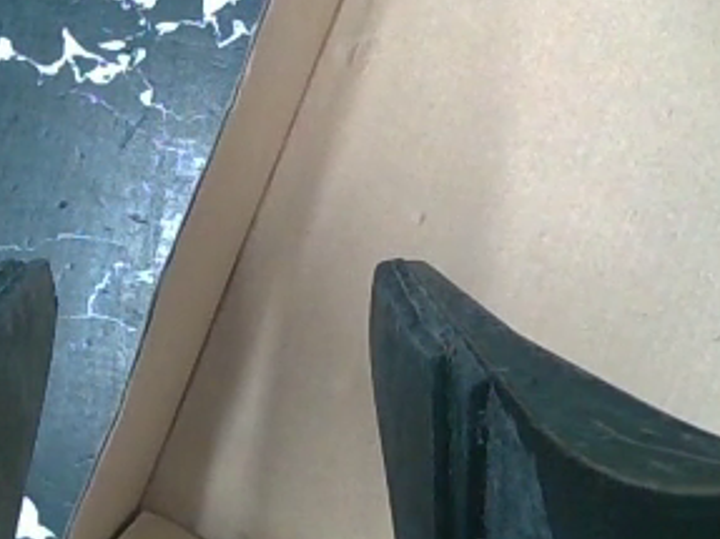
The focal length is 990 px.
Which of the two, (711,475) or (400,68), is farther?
(400,68)

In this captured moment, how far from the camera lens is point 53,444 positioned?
0.803 feet

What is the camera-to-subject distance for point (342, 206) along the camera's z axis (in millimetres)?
237

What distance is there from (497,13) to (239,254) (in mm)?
84

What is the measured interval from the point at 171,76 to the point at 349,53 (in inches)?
1.76

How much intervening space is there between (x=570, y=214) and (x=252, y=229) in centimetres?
7.5

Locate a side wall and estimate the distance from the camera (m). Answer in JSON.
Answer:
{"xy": [294, 99], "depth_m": 0.227}

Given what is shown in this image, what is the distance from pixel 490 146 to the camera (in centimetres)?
23.4

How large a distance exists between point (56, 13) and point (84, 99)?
0.077 feet

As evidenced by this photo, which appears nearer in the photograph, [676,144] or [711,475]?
[711,475]

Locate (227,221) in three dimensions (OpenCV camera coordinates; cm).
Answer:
(-2.9, -1.0, 21.3)

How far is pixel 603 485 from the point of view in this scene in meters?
0.07

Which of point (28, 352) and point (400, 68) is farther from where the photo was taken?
point (400, 68)

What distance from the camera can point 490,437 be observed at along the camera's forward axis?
0.316 feet

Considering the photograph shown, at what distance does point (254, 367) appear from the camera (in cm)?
24.0

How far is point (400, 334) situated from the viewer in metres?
0.13

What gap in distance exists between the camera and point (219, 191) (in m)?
0.20

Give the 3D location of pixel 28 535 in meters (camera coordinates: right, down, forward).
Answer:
(-0.083, 0.066, 0.246)
